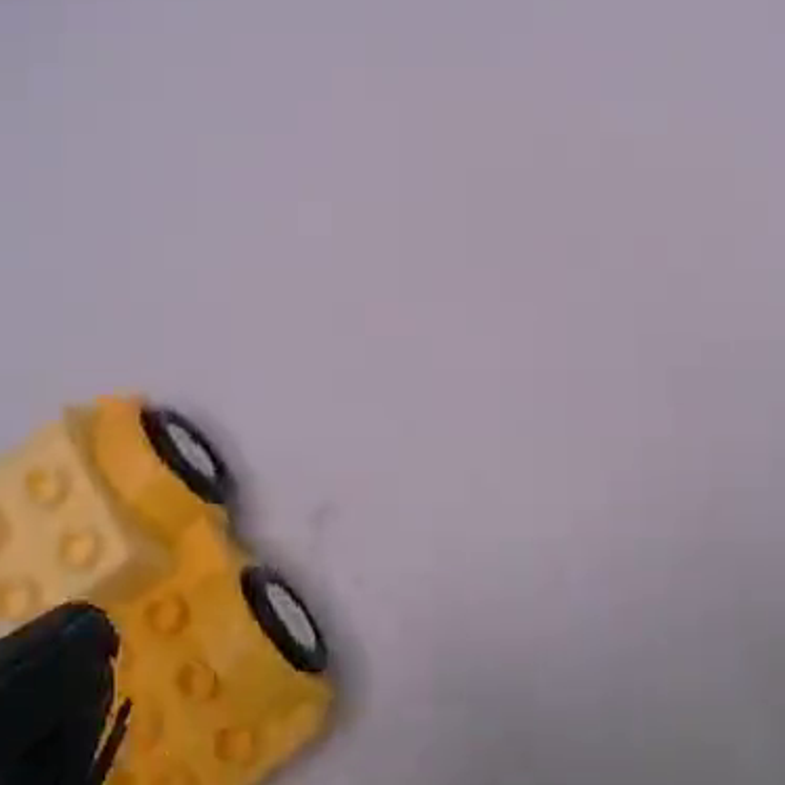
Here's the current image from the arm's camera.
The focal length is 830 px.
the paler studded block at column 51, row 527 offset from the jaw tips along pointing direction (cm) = 7
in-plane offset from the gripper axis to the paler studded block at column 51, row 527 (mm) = left by 95, then down by 36
